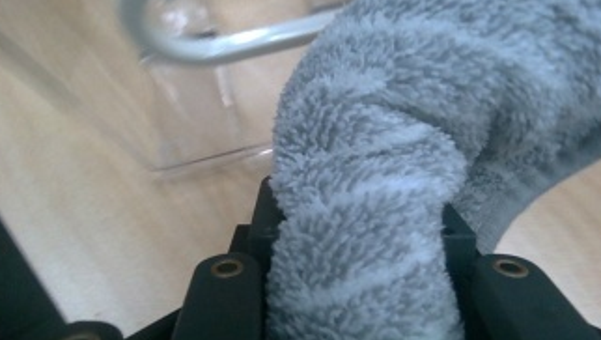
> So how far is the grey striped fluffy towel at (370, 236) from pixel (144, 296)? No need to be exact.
0.16 metres.
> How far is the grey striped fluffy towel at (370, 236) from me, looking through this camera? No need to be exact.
0.07 metres.
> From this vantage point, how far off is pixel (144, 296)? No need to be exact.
0.19 metres.
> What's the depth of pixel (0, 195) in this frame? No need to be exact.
0.21 metres.
